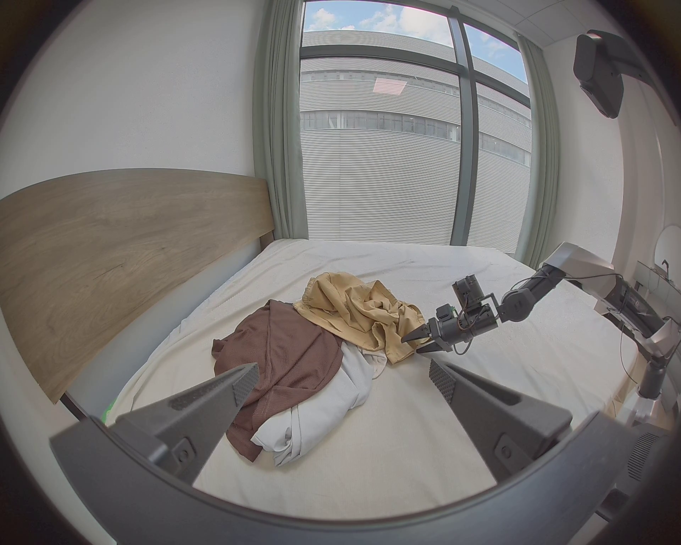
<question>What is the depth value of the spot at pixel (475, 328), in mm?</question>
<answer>306</answer>
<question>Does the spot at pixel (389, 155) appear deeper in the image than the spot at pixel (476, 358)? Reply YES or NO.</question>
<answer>YES.</answer>
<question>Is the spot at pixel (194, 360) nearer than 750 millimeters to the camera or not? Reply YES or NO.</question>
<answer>YES.</answer>
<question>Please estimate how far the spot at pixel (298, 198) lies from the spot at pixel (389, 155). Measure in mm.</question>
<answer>807</answer>
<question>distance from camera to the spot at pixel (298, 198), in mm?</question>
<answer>1285</answer>
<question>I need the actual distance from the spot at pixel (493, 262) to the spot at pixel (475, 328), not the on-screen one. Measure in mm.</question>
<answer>1090</answer>
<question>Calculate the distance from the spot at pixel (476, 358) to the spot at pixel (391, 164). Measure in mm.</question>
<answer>1454</answer>
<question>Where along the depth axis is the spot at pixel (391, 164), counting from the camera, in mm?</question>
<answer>1329</answer>
